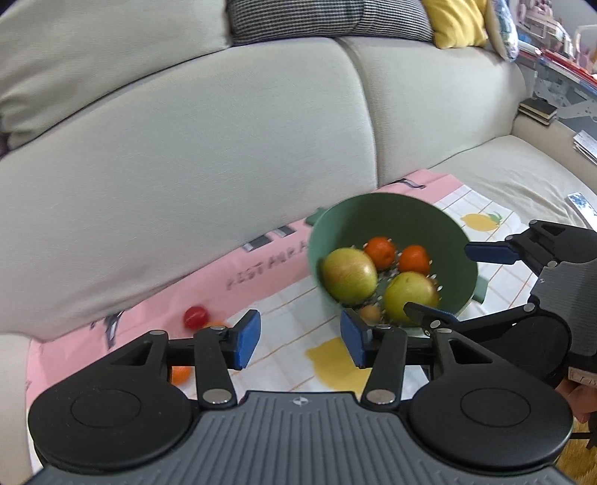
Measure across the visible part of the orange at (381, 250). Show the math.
Real size ≈ 4.2 cm
Edge pixels: (372, 238), (391, 264)
Size in pixels = sqrt((391 - 372)^2 + (264 - 238)^2) = 32 px
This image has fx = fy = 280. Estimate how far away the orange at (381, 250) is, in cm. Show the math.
Distance from the camera = focal length * real size / size in pixels = 280 * 4.2 / 32 = 36.8 cm
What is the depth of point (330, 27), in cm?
39.5
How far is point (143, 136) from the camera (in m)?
0.312
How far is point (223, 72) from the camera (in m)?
0.341
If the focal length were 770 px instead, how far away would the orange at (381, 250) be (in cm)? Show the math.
Distance from the camera = focal length * real size / size in pixels = 770 * 4.2 / 32 = 101.1 cm
